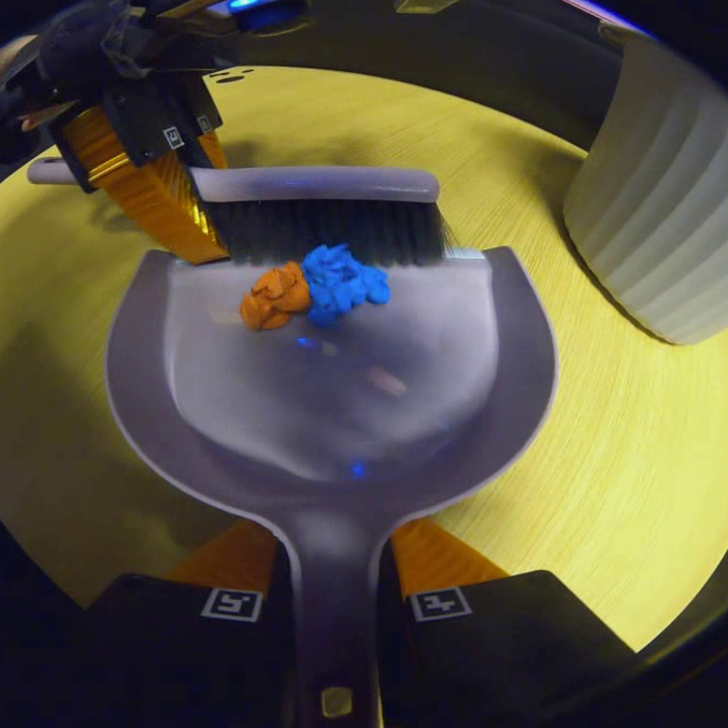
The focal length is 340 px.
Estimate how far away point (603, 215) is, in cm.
14.8
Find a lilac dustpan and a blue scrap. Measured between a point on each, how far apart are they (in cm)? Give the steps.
Lilac dustpan: pixel (333, 429), depth ≈ 15.0 cm
Blue scrap: pixel (347, 284), depth ≈ 16.4 cm
Gap in the image plane ≈ 7.7 cm
Depth gap = 16.4 − 15.0 = 1.4 cm
Total distance = √(gap in the image plane² + depth gap²) = √(7.7² + 1.4²) = 7.8 cm
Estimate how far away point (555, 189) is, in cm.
22.6
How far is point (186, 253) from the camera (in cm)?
15.9
